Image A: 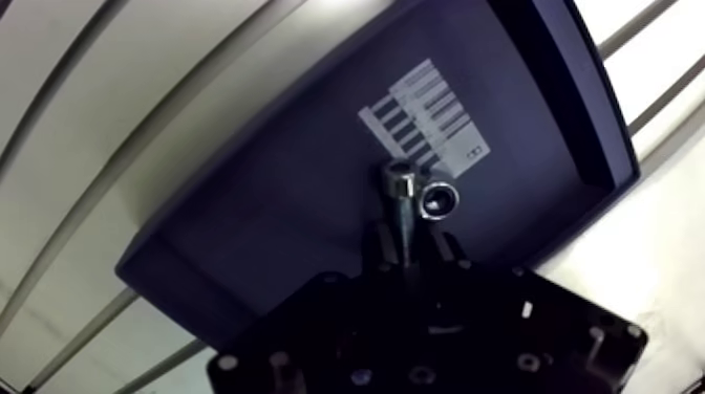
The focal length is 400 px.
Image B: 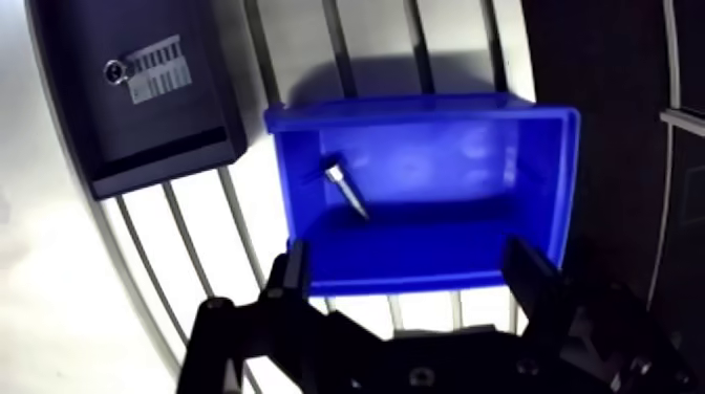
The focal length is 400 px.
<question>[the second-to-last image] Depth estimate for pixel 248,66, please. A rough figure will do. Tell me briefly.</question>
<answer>The distance from the camera to pixel 248,66 is 149 mm.</answer>
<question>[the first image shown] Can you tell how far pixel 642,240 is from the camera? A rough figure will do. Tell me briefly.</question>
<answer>Pixel 642,240 lies at roughly 194 mm from the camera.</answer>
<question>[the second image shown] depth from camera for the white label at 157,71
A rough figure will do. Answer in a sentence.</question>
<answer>From where the picture was taken, the white label at 157,71 is about 247 mm away.</answer>
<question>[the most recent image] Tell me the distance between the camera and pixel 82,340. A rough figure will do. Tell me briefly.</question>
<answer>The depth at pixel 82,340 is 352 mm.</answer>
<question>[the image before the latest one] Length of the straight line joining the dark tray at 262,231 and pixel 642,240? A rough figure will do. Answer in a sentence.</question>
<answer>distance from the dark tray at 262,231 to pixel 642,240 is roughly 221 mm</answer>
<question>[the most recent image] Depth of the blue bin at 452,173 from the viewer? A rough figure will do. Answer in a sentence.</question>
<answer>From where the picture was taken, the blue bin at 452,173 is about 269 mm away.</answer>
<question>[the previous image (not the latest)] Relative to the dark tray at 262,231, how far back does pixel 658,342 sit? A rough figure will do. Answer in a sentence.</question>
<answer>The front-to-back separation from the dark tray at 262,231 back to pixel 658,342 is 71 mm.</answer>
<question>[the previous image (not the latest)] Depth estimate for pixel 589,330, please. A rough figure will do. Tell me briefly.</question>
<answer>Pixel 589,330 appears at a camera distance of 99 mm.</answer>
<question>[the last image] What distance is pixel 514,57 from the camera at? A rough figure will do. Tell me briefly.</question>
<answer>The z-distance from the camera to pixel 514,57 is 235 mm.</answer>
